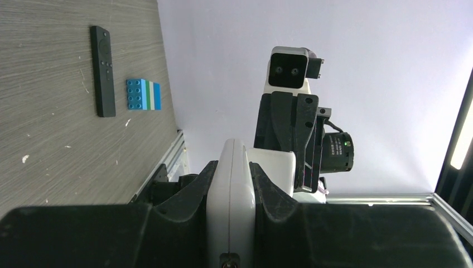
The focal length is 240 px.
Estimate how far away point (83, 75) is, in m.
0.375
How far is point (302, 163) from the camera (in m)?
0.192
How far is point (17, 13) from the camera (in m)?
0.272
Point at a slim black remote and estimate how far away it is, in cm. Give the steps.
Position in the image: (99, 33)
Opposite edges: (99, 27), (106, 116)
Span in the image = √((106 - 99)² + (116 - 27)²) = 89 px
Real span ≈ 14.9 cm
Depth = focal length · real span / span in the image = 240 · 14.9 / 89 = 40.2 cm
